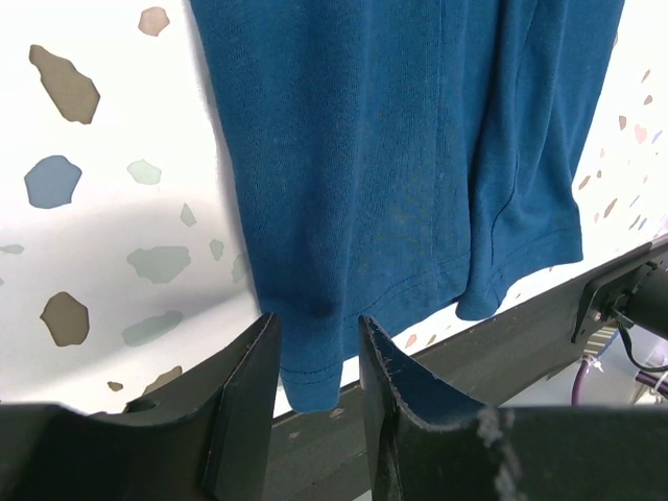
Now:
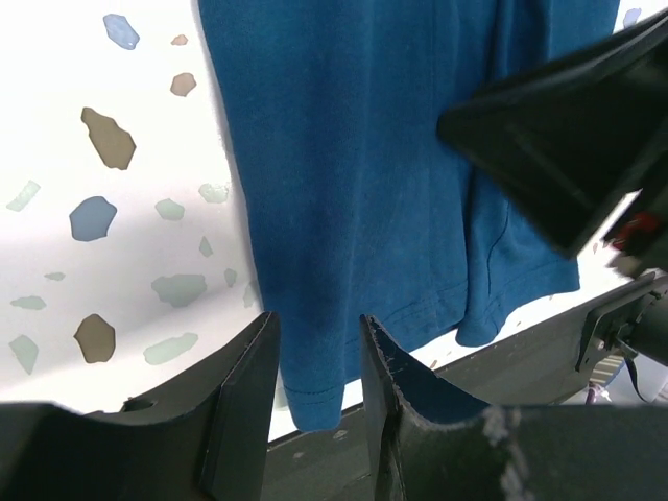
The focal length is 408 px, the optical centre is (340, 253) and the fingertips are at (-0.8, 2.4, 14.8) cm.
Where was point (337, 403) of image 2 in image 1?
[334, 383]
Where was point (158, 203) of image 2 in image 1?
[130, 164]
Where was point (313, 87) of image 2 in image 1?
[306, 27]
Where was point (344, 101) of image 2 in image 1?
[343, 45]
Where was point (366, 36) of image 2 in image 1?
out of view
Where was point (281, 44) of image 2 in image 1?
out of view
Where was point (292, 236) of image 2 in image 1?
[285, 202]
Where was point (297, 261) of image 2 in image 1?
[291, 230]
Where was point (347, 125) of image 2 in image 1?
[345, 73]
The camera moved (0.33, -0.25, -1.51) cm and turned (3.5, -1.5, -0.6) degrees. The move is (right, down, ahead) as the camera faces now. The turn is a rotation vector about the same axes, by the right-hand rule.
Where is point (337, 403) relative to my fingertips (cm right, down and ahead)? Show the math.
In image 1: (334, 383)
Lens distortion: small
Without the rotation = (334, 383) rotated by (-3.5, 1.5, 0.6) degrees = (343, 411)
Parallax in y = 411 - 403 = 8 px, too small to triangulate
Depth by eye: about 19.3 cm
Right of the camera = (x - centre x) * depth / focal length = (337 - 340) * 19.3 / 408 = -0.1 cm
Down from the camera = (y - centre y) * depth / focal length = (403 - 253) * 19.3 / 408 = 7.1 cm
Offset = (right, down, depth) - fingertips = (-0.1, 7.1, 19.3) - (-0.8, 2.4, 14.8) = (0.7, 4.7, 4.5) cm
Would closing now pinch that exact spot? no
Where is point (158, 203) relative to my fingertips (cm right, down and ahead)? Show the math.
In image 1: (130, 164)
Lens distortion: small
Without the rotation = (130, 164) rotated by (-3.5, 1.5, 0.6) degrees = (146, 189)
Parallax in y = 189 - 203 = -14 px
Pixels from centre = 189 - 253 = -64 px
Depth = (focal length * move down - pixels from centre * move ahead) / parallax = (408 * (-0.25) - (-64) * (-1.51)) / (-14) = (-102 - 96.64) / (-14) = -198.64 / (-14) = 14.2 cm
Right of the camera = (x - centre x) * depth / focal length = (158 - 340) * 14.2 / 408 = -6.3 cm
Down from the camera = (y - centre y) * depth / focal length = (203 - 253) * 14.2 / 408 = -1.7 cm
Offset = (right, down, depth) - fingertips = (-6.3, -1.7, 14.2) - (-0.8, 2.4, 14.8) = (-5.5, -4.1, -0.6) cm
Would closing now pinch that exact spot? no
